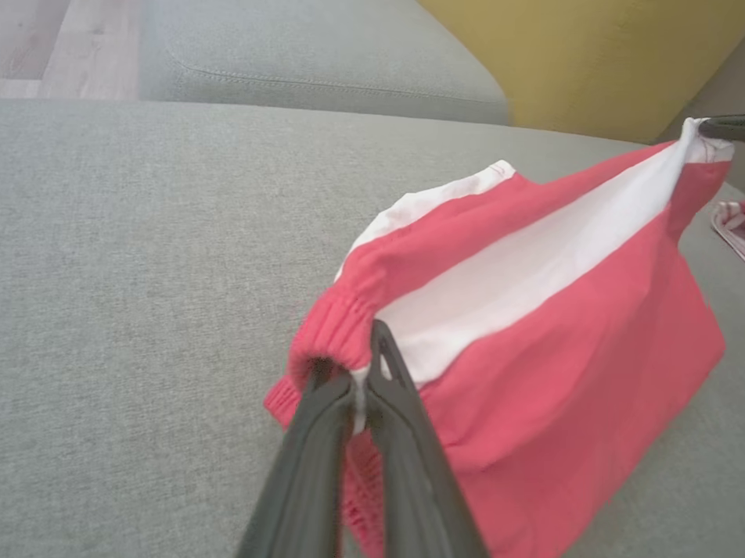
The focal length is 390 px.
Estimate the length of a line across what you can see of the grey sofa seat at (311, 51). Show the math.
Physical span: about 53.5 cm
Edge pixels: (142, 40), (479, 63)
Span in pixels = sqrt((479 - 142)^2 + (63 - 40)^2) = 338 px
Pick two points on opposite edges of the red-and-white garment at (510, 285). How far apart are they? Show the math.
Physical span: about 21.0 cm
Edge pixels: (390, 207), (686, 401)
Span in pixels = sqrt((686 - 390)^2 + (401 - 207)^2) = 354 px
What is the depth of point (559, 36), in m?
0.59
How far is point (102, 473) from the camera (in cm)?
14.8
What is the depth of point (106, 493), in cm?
14.5
